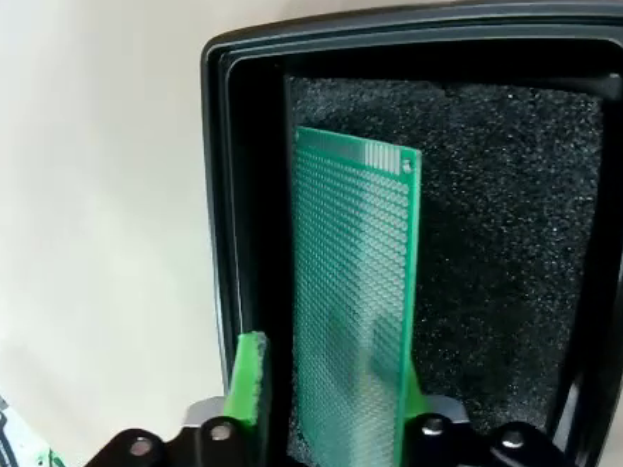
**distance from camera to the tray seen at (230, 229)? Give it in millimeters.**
174 millimeters.

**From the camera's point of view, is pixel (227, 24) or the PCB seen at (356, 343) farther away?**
Pixel (227, 24).

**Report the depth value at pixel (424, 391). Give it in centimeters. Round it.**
17 centimeters.

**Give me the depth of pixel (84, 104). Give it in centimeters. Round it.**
27 centimeters.

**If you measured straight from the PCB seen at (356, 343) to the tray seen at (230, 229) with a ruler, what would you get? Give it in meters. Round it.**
0.06 meters.

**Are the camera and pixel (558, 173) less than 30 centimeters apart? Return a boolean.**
True

